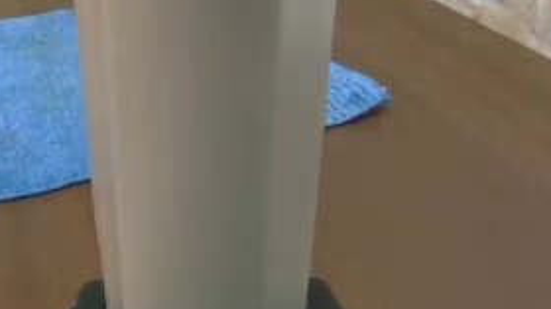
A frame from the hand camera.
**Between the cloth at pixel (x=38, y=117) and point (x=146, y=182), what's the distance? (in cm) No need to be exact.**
About 43 cm.

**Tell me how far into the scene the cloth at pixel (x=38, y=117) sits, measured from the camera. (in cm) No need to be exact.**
46 cm, roughly.

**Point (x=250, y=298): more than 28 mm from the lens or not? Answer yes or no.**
Yes

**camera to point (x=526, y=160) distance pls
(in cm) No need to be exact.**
Approximately 46 cm.

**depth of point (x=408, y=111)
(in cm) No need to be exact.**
Close to 51 cm.

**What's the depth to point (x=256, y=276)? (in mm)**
It's roughly 69 mm from the lens.

